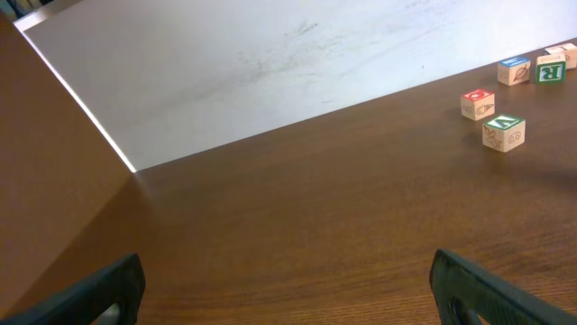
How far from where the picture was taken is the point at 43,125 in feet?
1.884

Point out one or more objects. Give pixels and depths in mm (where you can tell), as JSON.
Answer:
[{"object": "blue-topped block", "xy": [514, 69], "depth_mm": 440}, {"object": "red-ring cube", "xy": [477, 103]}]

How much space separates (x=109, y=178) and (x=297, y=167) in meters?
0.487

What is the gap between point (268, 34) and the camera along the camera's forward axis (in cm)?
54.9

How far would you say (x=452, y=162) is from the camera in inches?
14.05

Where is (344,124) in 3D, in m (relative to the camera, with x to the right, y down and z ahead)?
(0.104, -0.073, 0.549)

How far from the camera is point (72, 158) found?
612mm

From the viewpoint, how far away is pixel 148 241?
0.453m

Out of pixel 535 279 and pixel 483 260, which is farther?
pixel 483 260

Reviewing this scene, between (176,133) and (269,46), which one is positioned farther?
(176,133)

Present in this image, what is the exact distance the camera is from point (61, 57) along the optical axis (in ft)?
2.001

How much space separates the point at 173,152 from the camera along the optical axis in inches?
28.10

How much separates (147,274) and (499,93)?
57.5 centimetres

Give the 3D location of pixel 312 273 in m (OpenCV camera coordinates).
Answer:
(0.023, 0.111, 0.294)

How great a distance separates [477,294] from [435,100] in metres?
0.492

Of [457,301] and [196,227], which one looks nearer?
[457,301]

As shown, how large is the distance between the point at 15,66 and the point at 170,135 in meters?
0.304

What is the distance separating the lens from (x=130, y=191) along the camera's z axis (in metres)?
0.655
